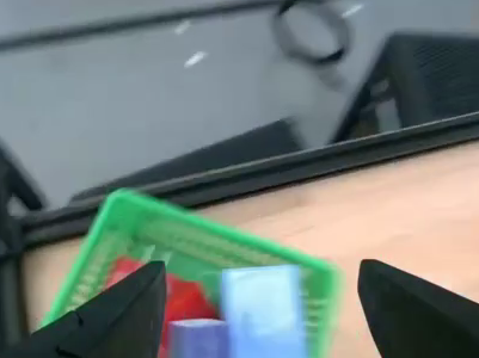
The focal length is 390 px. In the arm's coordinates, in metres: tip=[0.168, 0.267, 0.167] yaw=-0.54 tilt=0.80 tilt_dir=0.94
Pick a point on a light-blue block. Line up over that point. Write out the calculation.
Light-blue block: at (261, 315)
Where the gripper would land: (225, 328)
Gap right in the image ≈ 0.020 m
Gap up in the image ≈ 0.007 m
Image right, in the arm's axes = (cos(yaw), sin(yaw)) = (cos(-0.54), sin(-0.54)) = (0.858, -0.514)
Image up, in the arm's axes = (-sin(yaw), cos(yaw)) = (0.514, 0.858)
Move = gap right × image right + gap up × image up = 0.020 × (0.858, -0.514) + 0.007 × (0.514, 0.858) = (0.021, -0.004) m
New position = tip + move = (0.168, 0.267) + (0.021, -0.004) = (0.189, 0.263) m
Length of the move = √(0.021² + (-0.004)²) = 0.021 m
Lined up before moving (within 0.02 m)? 0.021 ≥ 0.02, so no
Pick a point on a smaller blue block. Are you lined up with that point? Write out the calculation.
Smaller blue block: at (196, 352)
Where the gripper would land: (225, 328)
Gap right in the image ≈ -0.015 m
Gap up in the image ≈ -0.012 m
Image right, in the arm's axes = (cos(yaw), sin(yaw)) = (cos(-0.54), sin(-0.54)) = (0.858, -0.514)
Image up, in the arm's axes = (-sin(yaw), cos(yaw)) = (0.514, 0.858)
Move = gap right × image right + gap up × image up = -0.015 × (0.858, -0.514) + (-0.012) × (0.514, 0.858) = (-0.019, -0.003) m
New position = tip + move = (0.168, 0.267) + (-0.019, -0.003) = (0.149, 0.264) m
Length of the move = √((-0.019)² + (-0.003)²) = 0.019 m
Lined up (within 0.02 m)? 0.019 < 0.02, so yes
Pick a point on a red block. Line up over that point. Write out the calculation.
Red block: at (180, 303)
Where the gripper would land: (225, 328)
Gap right in the image ≈ -0.025 m
Gap up in the image ≈ 0.016 m
Image right, in the arm's axes = (cos(yaw), sin(yaw)) = (cos(-0.54), sin(-0.54)) = (0.858, -0.514)
Image up, in the arm's axes = (-sin(yaw), cos(yaw)) = (0.514, 0.858)
Move = gap right × image right + gap up × image up = -0.025 × (0.858, -0.514) + 0.016 × (0.514, 0.858) = (-0.013, 0.027) m
New position = tip + move = (0.168, 0.267) + (-0.013, 0.027) = (0.155, 0.294) m
Length of the move = √((-0.013)² + 0.027²) = 0.030 m
Lined up before moving (within 0.02 m)? 0.030 ≥ 0.02, so no
